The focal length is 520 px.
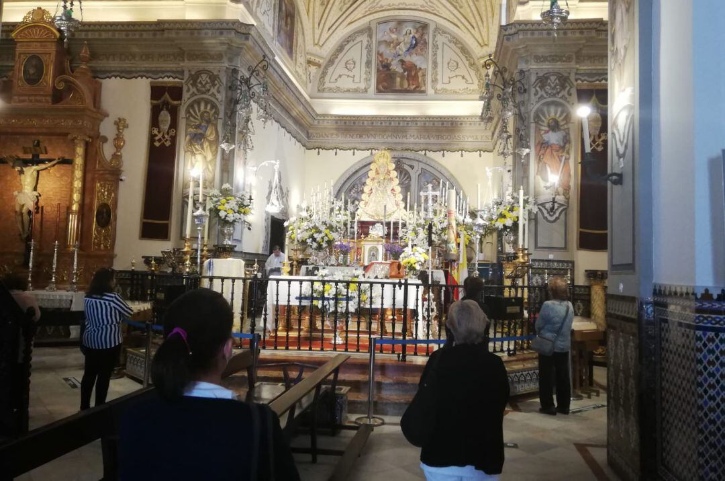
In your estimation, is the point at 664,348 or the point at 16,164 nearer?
the point at 664,348

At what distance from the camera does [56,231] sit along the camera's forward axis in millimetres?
11836

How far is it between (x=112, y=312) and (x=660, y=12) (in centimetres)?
524

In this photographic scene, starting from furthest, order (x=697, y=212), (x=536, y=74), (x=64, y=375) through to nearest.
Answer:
(x=536, y=74) > (x=64, y=375) > (x=697, y=212)

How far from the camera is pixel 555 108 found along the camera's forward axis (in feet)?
35.1

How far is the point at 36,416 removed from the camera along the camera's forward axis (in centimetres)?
523

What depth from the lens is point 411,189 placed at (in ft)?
59.8

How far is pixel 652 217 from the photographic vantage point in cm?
385

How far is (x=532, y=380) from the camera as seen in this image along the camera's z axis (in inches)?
265

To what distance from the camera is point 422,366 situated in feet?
21.8

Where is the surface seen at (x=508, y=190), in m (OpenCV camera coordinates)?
(3.11, -1.06, 11.10)

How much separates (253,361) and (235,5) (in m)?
9.76

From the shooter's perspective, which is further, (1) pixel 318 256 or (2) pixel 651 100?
(1) pixel 318 256

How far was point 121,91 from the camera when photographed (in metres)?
11.9

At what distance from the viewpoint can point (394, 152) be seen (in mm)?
18359

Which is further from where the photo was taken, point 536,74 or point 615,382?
point 536,74

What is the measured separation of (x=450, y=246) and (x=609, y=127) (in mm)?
4566

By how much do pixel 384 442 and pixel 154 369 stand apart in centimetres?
382

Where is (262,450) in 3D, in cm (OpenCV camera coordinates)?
(-28, 58, 145)

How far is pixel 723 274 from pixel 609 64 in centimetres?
245

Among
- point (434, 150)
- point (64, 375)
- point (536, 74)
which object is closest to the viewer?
point (64, 375)

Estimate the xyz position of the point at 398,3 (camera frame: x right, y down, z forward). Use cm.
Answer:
(129, -848, 1869)

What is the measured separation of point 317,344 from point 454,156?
467 inches
